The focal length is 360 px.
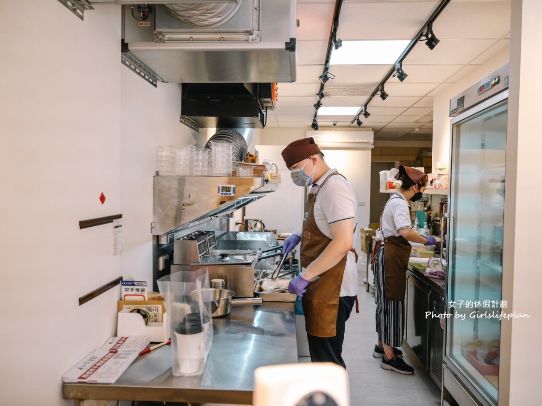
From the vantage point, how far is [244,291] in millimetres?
2268

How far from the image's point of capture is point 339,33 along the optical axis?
3.05 m

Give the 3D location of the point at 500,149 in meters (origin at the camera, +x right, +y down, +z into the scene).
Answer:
(1.25, -0.29, 1.97)

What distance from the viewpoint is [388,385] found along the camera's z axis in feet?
9.54

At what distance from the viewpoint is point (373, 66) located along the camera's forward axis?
385cm

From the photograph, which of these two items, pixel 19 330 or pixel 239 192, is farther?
pixel 239 192

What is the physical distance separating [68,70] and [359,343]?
3.48 meters

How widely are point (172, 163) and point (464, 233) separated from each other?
6.10ft

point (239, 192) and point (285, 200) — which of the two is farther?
point (285, 200)

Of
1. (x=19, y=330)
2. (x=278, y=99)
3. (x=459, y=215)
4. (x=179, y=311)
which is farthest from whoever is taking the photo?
(x=278, y=99)

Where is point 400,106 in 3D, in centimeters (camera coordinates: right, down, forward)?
(204, -152, 570)

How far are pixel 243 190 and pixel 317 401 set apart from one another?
180 centimetres

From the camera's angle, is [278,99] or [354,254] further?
[278,99]

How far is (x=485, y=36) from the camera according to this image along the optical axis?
306cm

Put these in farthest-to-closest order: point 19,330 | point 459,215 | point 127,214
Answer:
point 459,215
point 127,214
point 19,330

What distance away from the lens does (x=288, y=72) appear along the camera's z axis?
190 centimetres

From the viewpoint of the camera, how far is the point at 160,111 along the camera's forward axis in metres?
2.22

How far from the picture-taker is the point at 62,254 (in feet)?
4.00

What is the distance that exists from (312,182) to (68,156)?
148 centimetres

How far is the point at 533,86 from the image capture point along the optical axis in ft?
5.18

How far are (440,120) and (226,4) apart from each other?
4.27 meters

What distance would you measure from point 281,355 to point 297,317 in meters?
1.29

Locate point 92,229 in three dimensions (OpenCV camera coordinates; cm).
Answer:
(-69, 10, 140)
